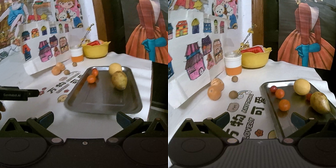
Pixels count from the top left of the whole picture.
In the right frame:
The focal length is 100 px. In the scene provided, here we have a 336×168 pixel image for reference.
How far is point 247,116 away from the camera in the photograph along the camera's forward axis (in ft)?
0.773

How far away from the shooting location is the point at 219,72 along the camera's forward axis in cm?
41.2

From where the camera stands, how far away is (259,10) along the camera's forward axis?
501 millimetres

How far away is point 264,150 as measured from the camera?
46 mm

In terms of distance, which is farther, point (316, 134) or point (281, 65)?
point (281, 65)

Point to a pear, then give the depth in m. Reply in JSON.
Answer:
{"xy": [319, 102], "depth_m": 0.199}

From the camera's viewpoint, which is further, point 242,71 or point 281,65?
point 281,65

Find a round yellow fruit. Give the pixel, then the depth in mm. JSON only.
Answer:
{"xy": [301, 86], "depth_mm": 274}

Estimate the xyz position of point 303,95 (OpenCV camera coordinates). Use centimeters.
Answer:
(16.7, 3.6, 28.1)

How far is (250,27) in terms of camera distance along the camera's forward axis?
0.584 metres

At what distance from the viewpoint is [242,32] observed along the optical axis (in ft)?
1.982

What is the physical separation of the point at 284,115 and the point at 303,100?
9.6cm

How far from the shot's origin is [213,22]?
30.2cm

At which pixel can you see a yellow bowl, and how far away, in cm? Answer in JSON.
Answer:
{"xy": [255, 58], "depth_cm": 46.5}

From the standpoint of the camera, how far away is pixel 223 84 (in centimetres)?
34.0

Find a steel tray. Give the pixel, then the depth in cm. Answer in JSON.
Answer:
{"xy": [286, 122], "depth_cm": 20.6}

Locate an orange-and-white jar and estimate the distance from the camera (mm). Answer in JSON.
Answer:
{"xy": [233, 64], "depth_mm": 424}

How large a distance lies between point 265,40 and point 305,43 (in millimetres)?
376

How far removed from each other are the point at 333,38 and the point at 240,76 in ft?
3.077

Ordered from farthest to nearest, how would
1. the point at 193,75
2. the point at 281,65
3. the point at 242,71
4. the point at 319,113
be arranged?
the point at 281,65
the point at 242,71
the point at 193,75
the point at 319,113

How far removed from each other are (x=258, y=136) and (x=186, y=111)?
0.225 meters

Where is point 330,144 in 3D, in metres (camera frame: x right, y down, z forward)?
(0.048, 0.037, 0.035)
